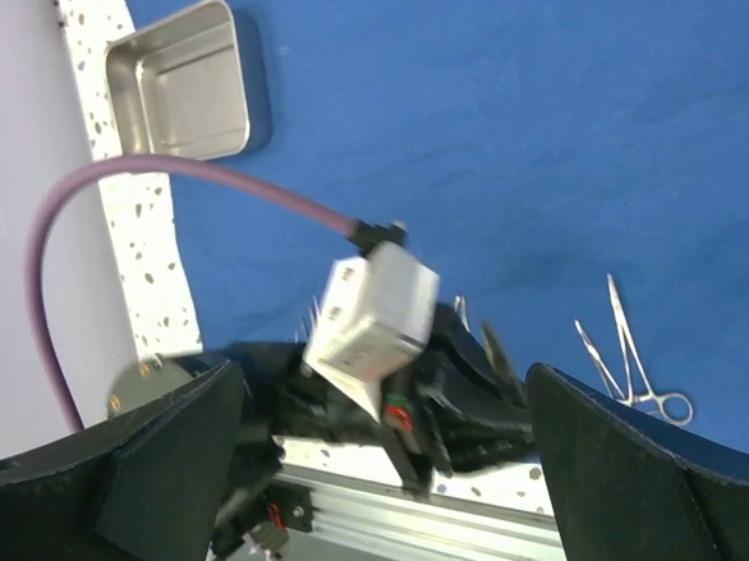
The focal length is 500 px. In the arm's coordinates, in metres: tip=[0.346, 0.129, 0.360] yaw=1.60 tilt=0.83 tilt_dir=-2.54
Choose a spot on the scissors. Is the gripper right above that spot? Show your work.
Scissors: at (669, 396)
Spot straight below the gripper: (588, 264)
Offset right in the picture: about 0.074 m
Offset up in the picture: about -0.109 m
Picture right, in the arm's axes = (cos(yaw), sin(yaw)) = (cos(1.60), sin(1.60)) = (-0.029, 1.000)
Picture up, in the arm's axes = (-sin(yaw), cos(yaw)) = (-1.000, -0.029)
Move = offset right * picture right + offset up * picture up = 0.074 * (-0.029, 1.000) + (-0.109) * (-1.000, -0.029) = (0.107, 0.077) m
Goal = tip + move = (0.346, 0.129) + (0.107, 0.077) = (0.453, 0.206) m
Distance to move = sqrt(0.107^2 + 0.077^2) = 0.132 m
Lined up (within 0.02 m)? 0.132 >= 0.02, so no
